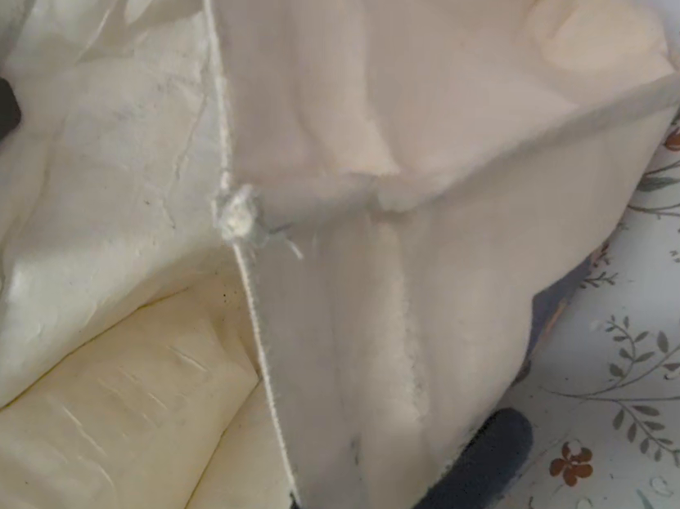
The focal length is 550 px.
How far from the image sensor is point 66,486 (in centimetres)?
24.7

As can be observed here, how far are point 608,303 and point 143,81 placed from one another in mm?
210

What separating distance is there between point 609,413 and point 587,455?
0.018m

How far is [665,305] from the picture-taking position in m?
0.224

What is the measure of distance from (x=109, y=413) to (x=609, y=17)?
292 millimetres

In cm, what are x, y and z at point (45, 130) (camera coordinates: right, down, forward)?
(-11.6, -4.4, 22.0)

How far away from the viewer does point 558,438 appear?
227 millimetres

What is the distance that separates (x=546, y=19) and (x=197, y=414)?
258 mm

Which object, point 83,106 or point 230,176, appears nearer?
point 230,176

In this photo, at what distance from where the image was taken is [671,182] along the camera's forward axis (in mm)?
250

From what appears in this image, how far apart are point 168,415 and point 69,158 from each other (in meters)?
0.147

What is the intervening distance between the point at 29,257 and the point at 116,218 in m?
0.038

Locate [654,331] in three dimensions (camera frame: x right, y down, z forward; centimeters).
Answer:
(12.5, 3.0, 22.2)

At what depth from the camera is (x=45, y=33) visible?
0.678ft

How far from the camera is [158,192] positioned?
23.8cm

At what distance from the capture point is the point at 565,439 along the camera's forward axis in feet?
0.737

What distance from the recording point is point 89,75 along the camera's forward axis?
0.217m

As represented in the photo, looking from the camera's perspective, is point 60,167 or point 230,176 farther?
point 60,167

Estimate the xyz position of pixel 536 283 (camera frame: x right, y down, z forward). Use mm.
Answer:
(63, 10, 180)

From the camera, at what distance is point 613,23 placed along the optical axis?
0.243m
